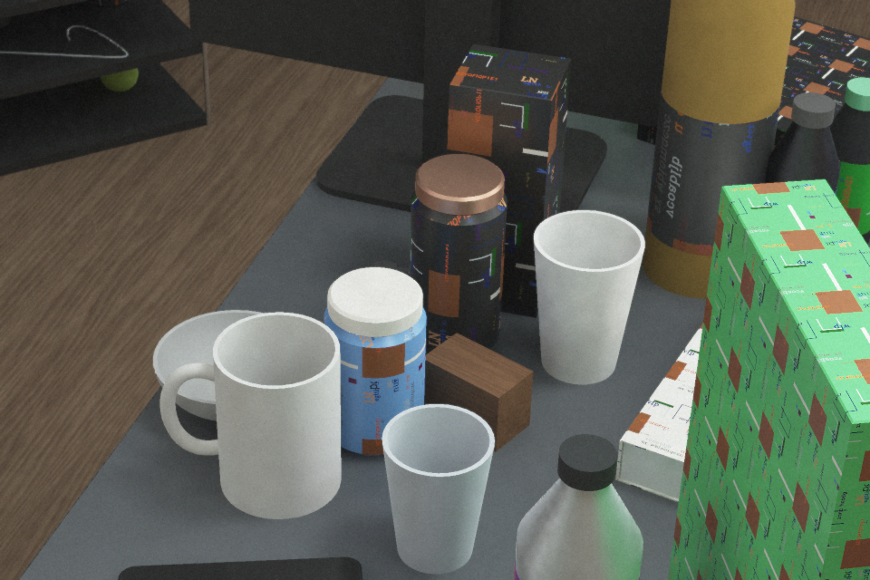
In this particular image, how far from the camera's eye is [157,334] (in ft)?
8.377

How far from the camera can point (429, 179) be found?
1237 mm

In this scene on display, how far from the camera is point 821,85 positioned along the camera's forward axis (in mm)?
1545

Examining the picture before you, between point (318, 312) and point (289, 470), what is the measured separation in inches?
9.19

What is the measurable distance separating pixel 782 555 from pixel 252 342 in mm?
418

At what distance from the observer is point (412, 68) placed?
1.482m

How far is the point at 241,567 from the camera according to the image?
3.636ft

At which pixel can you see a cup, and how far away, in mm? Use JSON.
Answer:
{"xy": [437, 499], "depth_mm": 1073}

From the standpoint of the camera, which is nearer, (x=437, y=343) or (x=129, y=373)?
(x=437, y=343)

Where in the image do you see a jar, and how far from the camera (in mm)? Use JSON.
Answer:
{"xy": [459, 246], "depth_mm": 1237}

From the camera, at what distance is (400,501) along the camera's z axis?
42.88 inches

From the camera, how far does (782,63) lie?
1.278 meters

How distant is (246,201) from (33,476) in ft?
2.319

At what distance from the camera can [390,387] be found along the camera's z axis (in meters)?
1.172

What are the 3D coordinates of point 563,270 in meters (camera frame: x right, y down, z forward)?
(0.088, -0.013, 1.217)

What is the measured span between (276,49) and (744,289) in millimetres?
703

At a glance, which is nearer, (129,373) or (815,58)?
(815,58)

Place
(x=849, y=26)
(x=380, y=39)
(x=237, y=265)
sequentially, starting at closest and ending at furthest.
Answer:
1. (x=380, y=39)
2. (x=237, y=265)
3. (x=849, y=26)

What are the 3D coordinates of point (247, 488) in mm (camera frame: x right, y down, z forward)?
(-121, 128, 1148)
